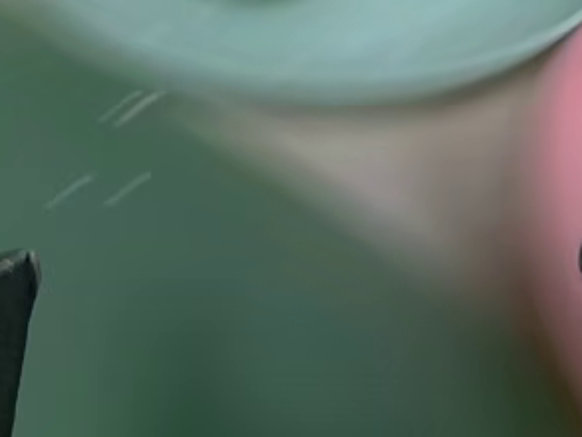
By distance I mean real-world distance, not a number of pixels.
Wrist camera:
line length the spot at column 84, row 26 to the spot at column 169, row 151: 5.0 cm
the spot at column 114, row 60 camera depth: 20.2 cm
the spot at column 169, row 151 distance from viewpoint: 18.6 cm
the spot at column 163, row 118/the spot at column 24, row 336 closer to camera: the spot at column 24, row 336
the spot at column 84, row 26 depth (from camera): 20.9 cm
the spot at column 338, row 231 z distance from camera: 17.6 cm
